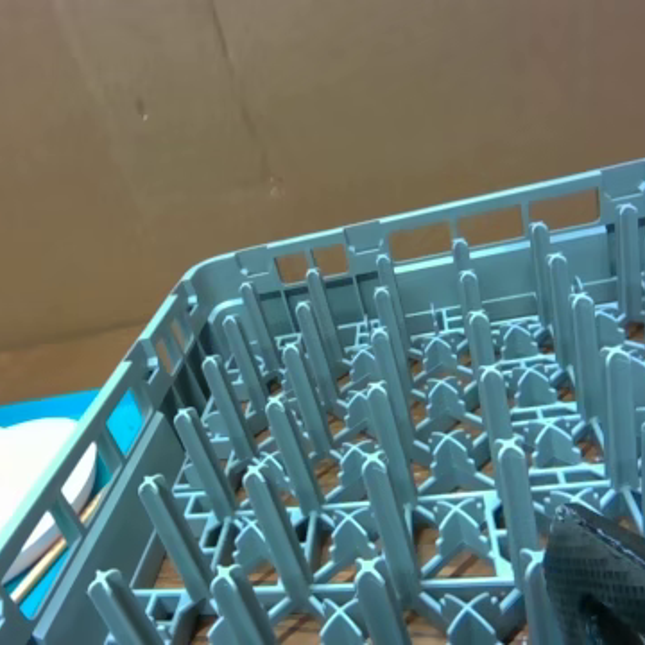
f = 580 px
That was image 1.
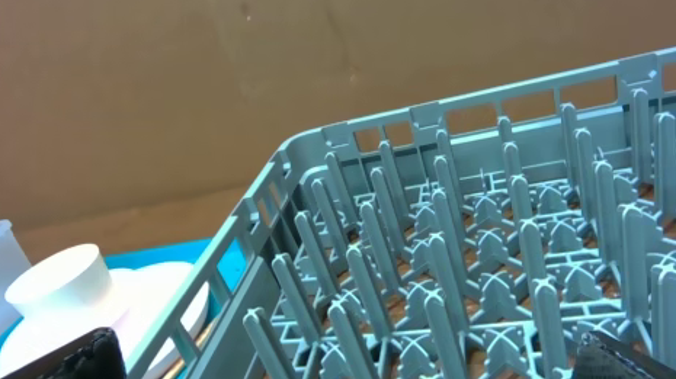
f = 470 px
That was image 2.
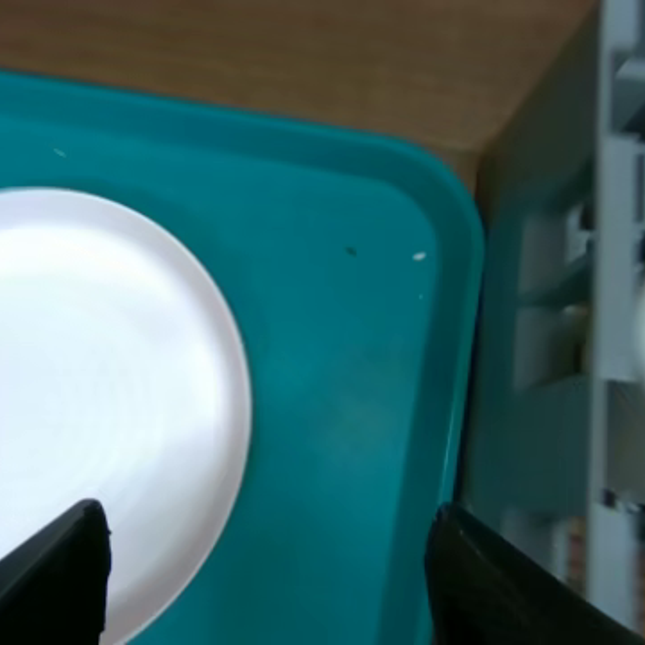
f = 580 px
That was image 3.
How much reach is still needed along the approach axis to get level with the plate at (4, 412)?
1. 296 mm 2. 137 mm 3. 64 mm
2
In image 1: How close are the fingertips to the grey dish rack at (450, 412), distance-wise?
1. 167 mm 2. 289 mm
2
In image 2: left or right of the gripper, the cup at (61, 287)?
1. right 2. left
2
